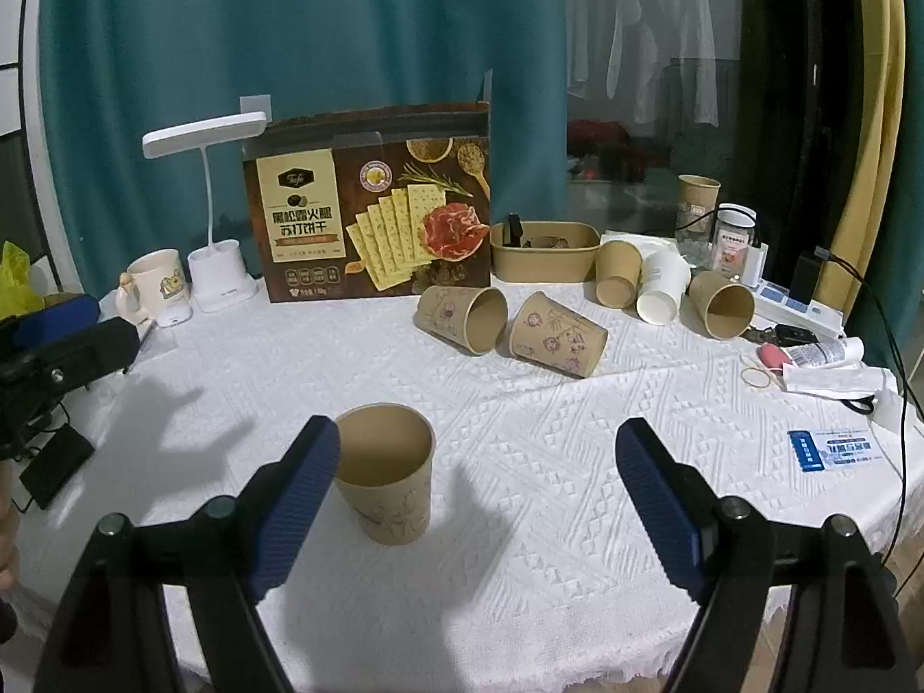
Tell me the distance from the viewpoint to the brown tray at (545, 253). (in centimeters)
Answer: 58.8 cm from the camera.
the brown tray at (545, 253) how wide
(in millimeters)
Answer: Probably around 152 mm.
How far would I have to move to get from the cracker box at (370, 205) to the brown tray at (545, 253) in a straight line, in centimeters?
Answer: Estimated: 25.0 cm.
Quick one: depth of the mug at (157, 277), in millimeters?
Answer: The mug at (157, 277) sits about 514 mm away.
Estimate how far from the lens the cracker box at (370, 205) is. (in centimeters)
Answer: 52.3 cm or so.
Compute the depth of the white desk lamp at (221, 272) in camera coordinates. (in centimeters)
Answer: The white desk lamp at (221, 272) sits about 57.6 cm away.
